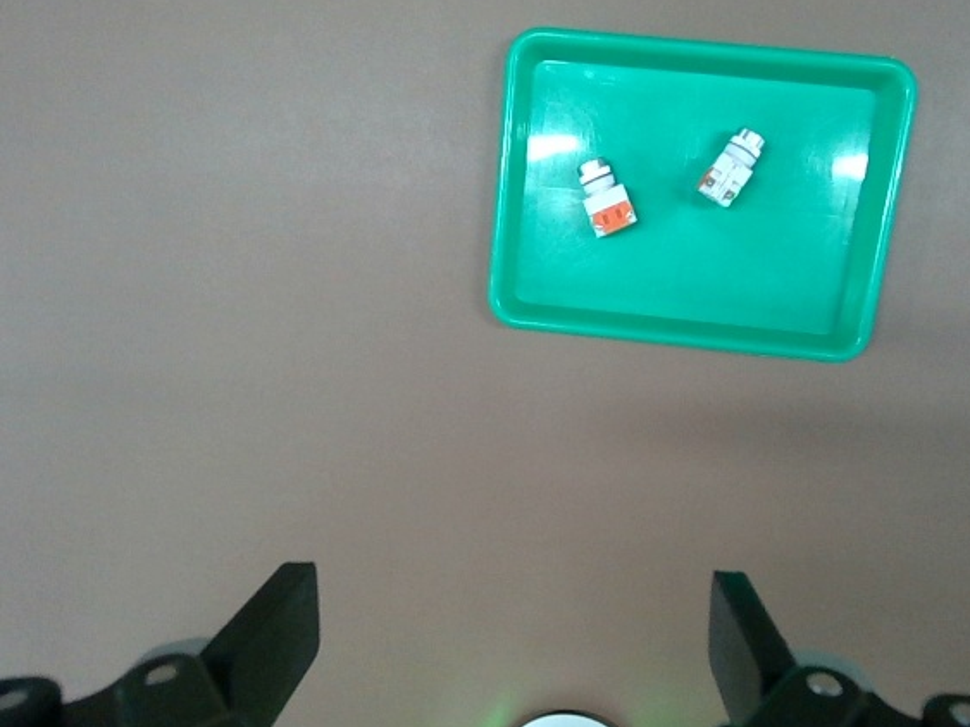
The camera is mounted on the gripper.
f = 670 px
Edge to edge, the tray at column 776, row 273 spans 13.2 in.
The picture puts the tray at column 776, row 273 at a depth of 23.5 in.
